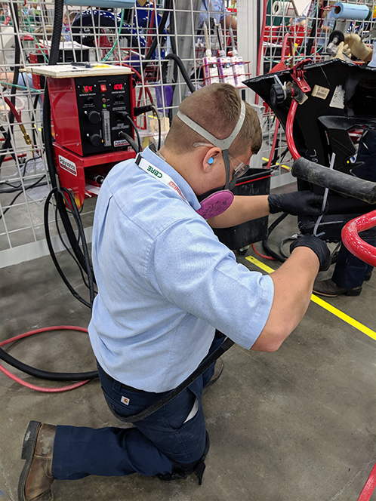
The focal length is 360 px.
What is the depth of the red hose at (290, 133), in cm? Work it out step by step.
Edges: (291, 99), (294, 160)
True span: about 30.4 cm
Span in pixels = sqrt((294 - 291)^2 + (160 - 99)^2) = 61 px
Depth = focal length * true span / span in pixels = 360 * 30.4 / 61 = 179.4 cm
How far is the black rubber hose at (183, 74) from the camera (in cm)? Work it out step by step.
Edges: (167, 54), (195, 89)
True span: about 29.0 cm
Span in pixels = sqrt((195 - 167)^2 + (89 - 54)^2) = 45 px
Depth = focal length * true span / span in pixels = 360 * 29.0 / 45 = 232.0 cm
